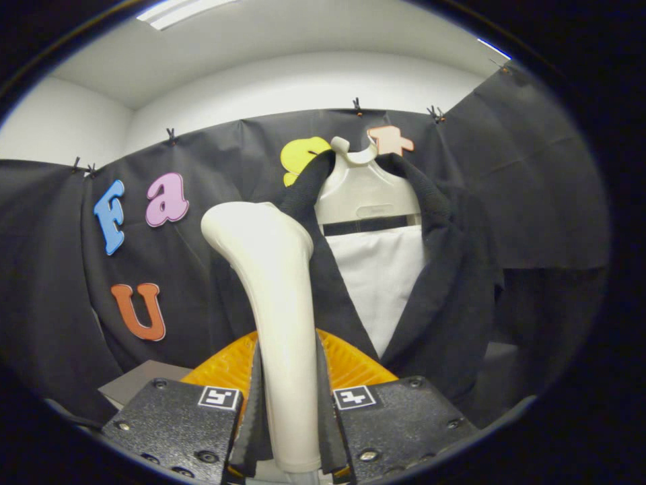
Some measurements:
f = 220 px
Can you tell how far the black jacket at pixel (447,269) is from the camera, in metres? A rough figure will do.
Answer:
0.22 m
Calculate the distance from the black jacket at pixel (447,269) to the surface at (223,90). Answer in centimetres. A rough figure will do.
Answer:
135 cm
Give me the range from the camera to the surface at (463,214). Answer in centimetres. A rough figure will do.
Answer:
25 cm
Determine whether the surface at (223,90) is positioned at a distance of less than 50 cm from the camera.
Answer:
no
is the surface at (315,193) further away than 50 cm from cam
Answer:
no
